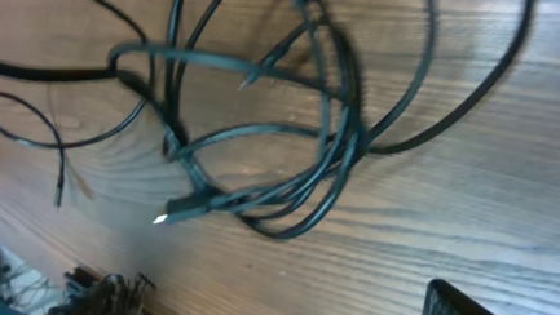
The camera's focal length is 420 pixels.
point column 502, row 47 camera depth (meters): 0.199
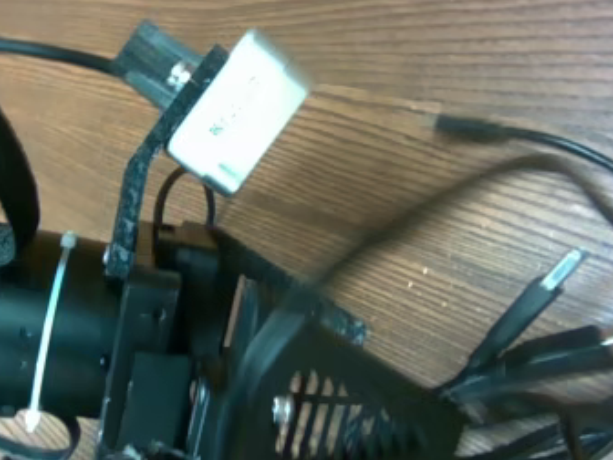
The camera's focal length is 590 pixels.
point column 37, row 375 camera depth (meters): 0.153
